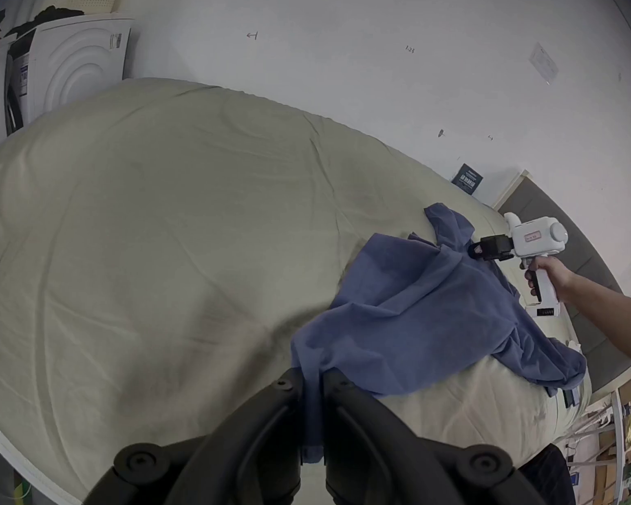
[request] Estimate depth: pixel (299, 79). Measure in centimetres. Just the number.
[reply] 83.5
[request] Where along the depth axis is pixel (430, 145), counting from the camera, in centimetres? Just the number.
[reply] 100.8
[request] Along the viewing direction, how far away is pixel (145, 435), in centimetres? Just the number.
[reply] 8.8
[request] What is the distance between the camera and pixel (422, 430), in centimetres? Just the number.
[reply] 15.4
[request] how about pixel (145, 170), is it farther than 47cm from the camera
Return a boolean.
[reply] false
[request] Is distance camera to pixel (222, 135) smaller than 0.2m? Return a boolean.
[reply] false
